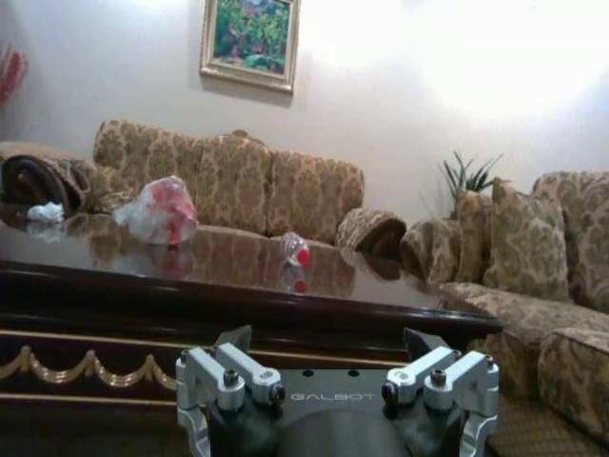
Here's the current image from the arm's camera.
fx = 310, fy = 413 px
What's the extra depth of the surface at x=551, y=65 beyond the surface at x=547, y=298? In metres, please.

1.61 meters

Can you estimate how far the surface at x=303, y=69 is from the surface at x=551, y=65? In metres, please.

2.47 meters

Could you estimate how far the surface at x=111, y=117 is from the camera? In metres, please.

2.50 meters

